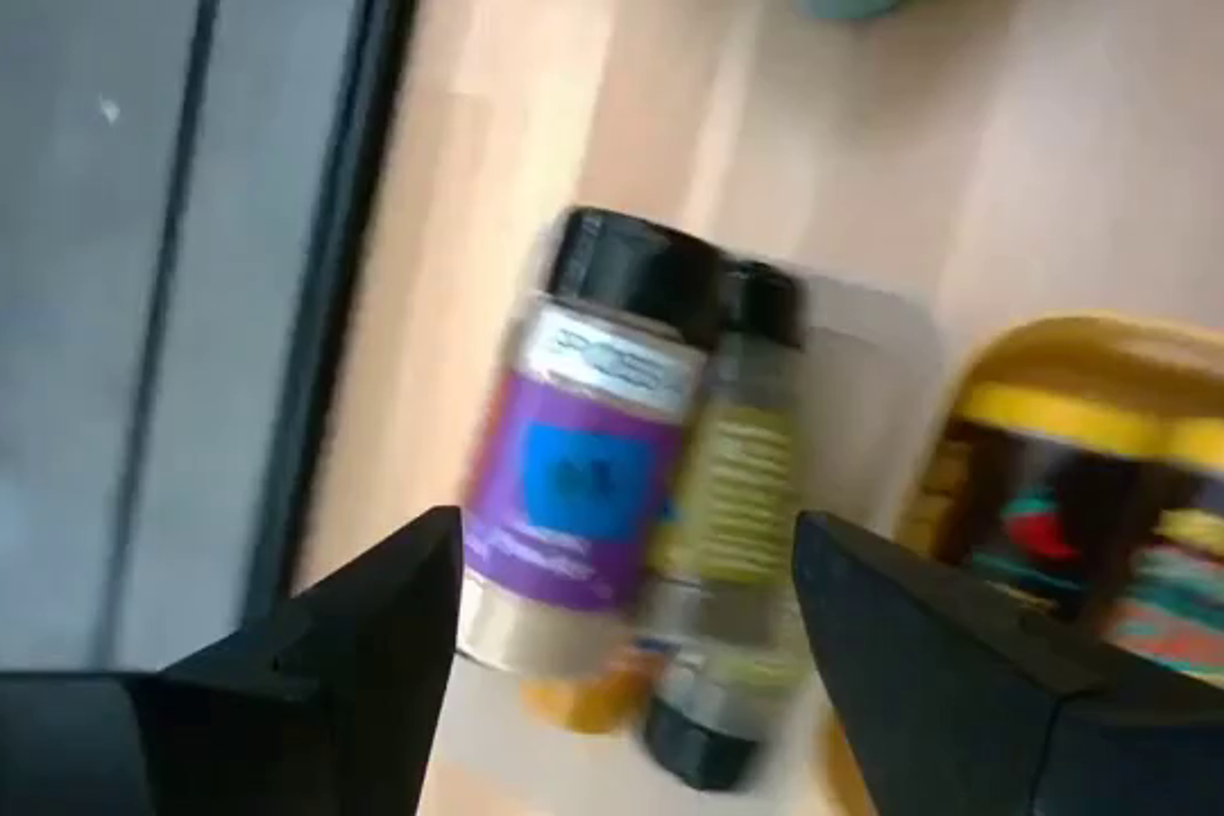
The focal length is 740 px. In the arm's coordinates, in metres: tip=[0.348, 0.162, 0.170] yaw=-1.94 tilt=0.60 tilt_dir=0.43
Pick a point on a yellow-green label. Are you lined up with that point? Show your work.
Yellow-green label: pixel (731, 522)
Where the gripper would land, going straight down: (740, 507)
Error right in the image ≈ -0.002 m
Error up in the image ≈ -0.004 m
Image right, in the arm's axes = (cos(yaw), sin(yaw)) = (cos(-1.94), sin(-1.94)) = (-0.361, -0.933)
Image up, in the arm's axes = (-sin(yaw), cos(yaw)) = (0.933, -0.361)
Move = error right × image right + error up × image up = -0.002 × (-0.361, -0.933) + (-0.004) × (0.933, -0.361) = (-0.003, 0.003) m
Goal = tip + move = (0.348, 0.162) + (-0.003, 0.003) = (0.345, 0.165) m
Distance to move = √((-0.003)² + 0.003²) = 0.004 m
Lined up (within 0.02 m)? 0.004 < 0.02, so yes
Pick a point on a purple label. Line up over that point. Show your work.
Purple label: pixel (572, 479)
Where the gripper would land, going straight down: (740, 507)
Error right in the image ≈ -0.031 m
Error up in the image ≈ 0.008 m
Image right, in the arm's axes = (cos(yaw), sin(yaw)) = (cos(-1.94), sin(-1.94)) = (-0.361, -0.933)
Image up, in the arm's axes = (-sin(yaw), cos(yaw)) = (0.933, -0.361)
Move = error right × image right + error up × image up = -0.031 × (-0.361, -0.933) + 0.008 × (0.933, -0.361) = (0.019, 0.026) m
Goal = tip + move = (0.348, 0.162) + (0.019, 0.026) = (0.367, 0.188) m
Distance to move = √(0.019² + 0.026²) = 0.032 m
Lined up before the move (within 0.02 m)? 0.032 ≥ 0.02, so no
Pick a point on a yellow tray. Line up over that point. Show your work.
Yellow tray: pixel (1105, 386)
Where the gripper would land, going straight down: (740, 507)
Error right in the image ≈ 0.087 m
Error up in the image ≈ 0.031 m
Image right, in the arm's axes = (cos(yaw), sin(yaw)) = (cos(-1.94), sin(-1.94)) = (-0.361, -0.933)
Image up, in the arm's axes = (-sin(yaw), cos(yaw)) = (0.933, -0.361)
Move = error right × image right + error up × image up = 0.087 × (-0.361, -0.933) + 0.031 × (0.933, -0.361) = (-0.002, -0.092) m
Goal = tip + move = (0.348, 0.162) + (-0.002, -0.092) = (0.346, 0.070) m
Distance to move = √((-0.002)² + (-0.092)²) = 0.092 m
Lined up before the move (within 0.02 m)? 0.092 ≥ 0.02, so no
